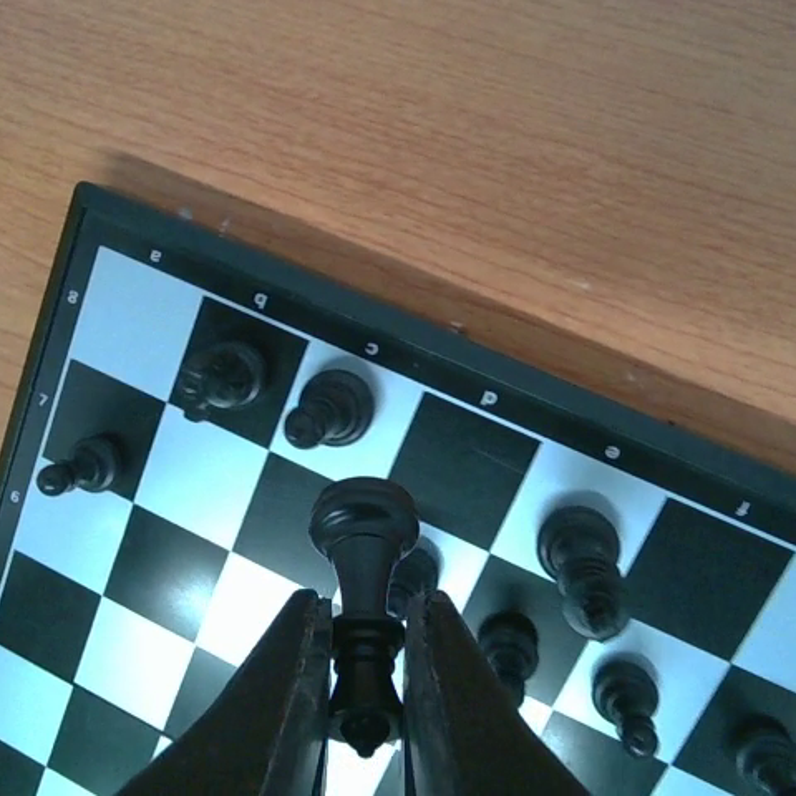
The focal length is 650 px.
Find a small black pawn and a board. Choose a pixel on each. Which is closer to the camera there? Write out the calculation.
Small black pawn: at (624, 689), depth ≈ 15.6 cm
Board: at (116, 604), depth ≈ 19.0 cm
Comparison: 15.6 < 19.0
Answer: small black pawn
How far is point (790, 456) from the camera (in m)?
0.162
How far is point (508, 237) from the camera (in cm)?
16.9
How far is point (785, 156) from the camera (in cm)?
15.3
